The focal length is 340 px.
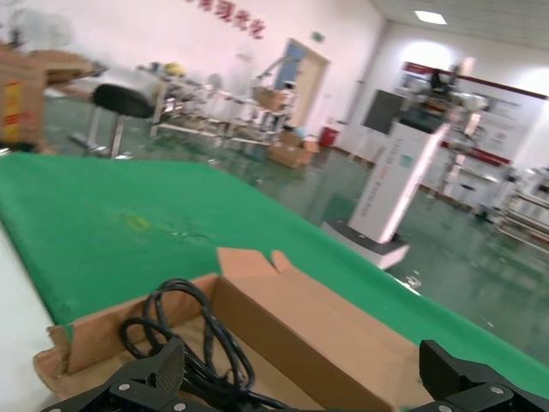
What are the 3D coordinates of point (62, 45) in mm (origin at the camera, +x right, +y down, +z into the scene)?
(-2357, -1784, 3656)

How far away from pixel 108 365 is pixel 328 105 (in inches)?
273.02

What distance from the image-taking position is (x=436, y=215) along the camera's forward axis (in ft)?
16.543

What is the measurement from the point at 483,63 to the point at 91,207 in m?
6.974

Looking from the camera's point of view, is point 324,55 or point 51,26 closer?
point 51,26

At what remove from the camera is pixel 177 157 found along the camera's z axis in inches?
149.36

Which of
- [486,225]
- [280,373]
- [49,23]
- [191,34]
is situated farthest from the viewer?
[486,225]

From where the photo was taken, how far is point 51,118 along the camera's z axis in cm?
361.9

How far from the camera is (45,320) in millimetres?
333

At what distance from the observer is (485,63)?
5.740 m

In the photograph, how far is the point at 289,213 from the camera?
0.861 m

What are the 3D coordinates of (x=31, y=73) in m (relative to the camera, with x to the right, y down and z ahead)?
(-1.081, -0.594, 1.466)

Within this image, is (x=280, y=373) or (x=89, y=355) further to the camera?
(x=280, y=373)

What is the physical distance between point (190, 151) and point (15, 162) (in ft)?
11.929

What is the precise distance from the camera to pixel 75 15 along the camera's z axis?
3.623 m

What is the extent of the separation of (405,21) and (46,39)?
5851 millimetres

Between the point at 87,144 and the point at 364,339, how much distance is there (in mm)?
3364

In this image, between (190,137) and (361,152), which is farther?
(361,152)

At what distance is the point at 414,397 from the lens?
33.9cm

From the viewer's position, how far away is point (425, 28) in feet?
20.555

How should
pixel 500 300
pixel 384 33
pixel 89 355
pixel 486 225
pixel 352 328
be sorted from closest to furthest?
1. pixel 89 355
2. pixel 352 328
3. pixel 500 300
4. pixel 486 225
5. pixel 384 33

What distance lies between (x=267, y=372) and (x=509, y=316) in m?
3.134

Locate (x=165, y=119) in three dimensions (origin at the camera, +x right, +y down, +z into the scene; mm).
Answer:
(-1490, -1191, 4524)
